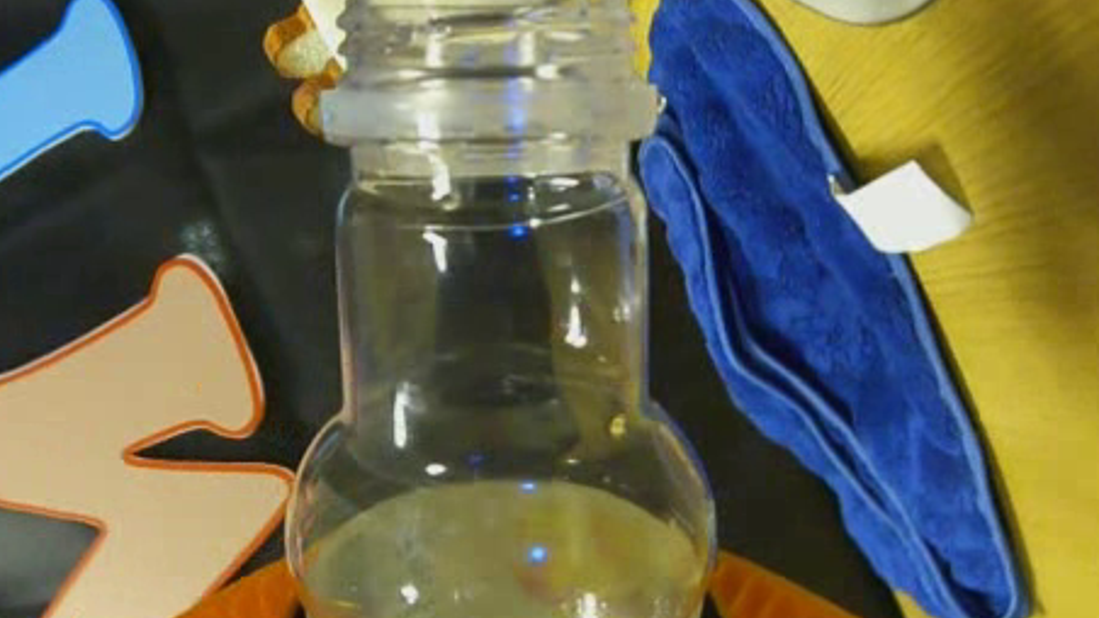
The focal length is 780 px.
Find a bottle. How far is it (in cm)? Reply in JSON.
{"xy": [497, 519], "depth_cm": 8.8}
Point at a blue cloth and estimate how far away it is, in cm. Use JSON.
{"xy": [810, 300], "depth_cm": 30.9}
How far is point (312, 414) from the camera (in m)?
0.489
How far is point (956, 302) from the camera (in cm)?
22.0
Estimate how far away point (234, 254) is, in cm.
51.4
